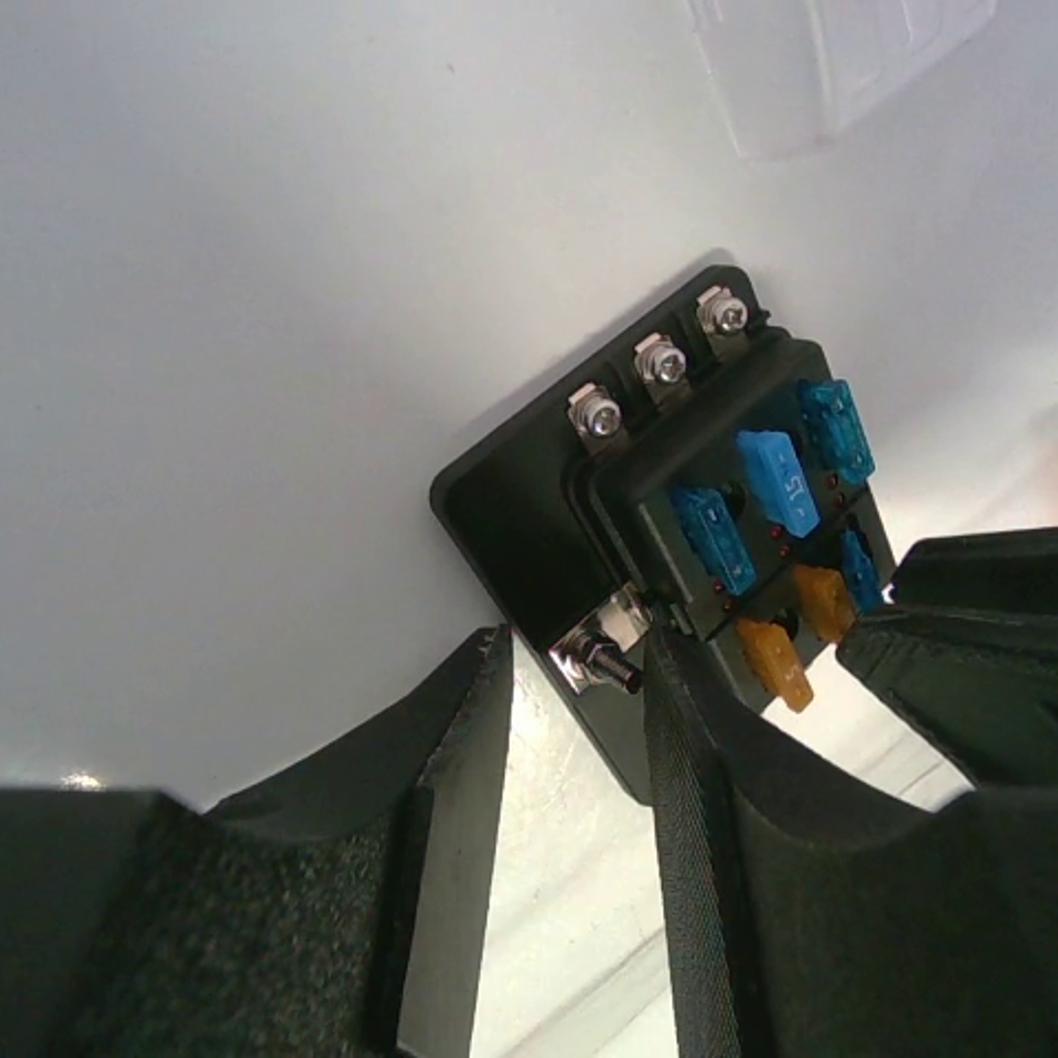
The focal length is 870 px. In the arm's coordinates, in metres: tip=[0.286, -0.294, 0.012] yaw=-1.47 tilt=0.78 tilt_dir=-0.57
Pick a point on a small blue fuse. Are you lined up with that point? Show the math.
Small blue fuse: pixel (827, 406)
Going straight down, the gripper lands at: (533, 632)
Offset right in the picture ≈ 0.046 m
Offset up in the picture ≈ 0.039 m
Picture right, in the arm's axes = (cos(yaw), sin(yaw)) = (cos(-1.47), sin(-1.47)) = (0.101, -0.995)
Picture up, in the arm's axes = (-sin(yaw), cos(yaw)) = (0.995, 0.101)
Move = offset right × picture right + offset up × picture up = 0.046 × (0.101, -0.995) + 0.039 × (0.995, 0.101) = (0.043, -0.042) m
Target = tip + move = (0.286, -0.294) + (0.043, -0.042) = (0.329, -0.336) m
Length of the move = √(0.043² + (-0.042)²) = 0.060 m
Lined up (within 0.02 m)? 0.060 ≥ 0.02, so no
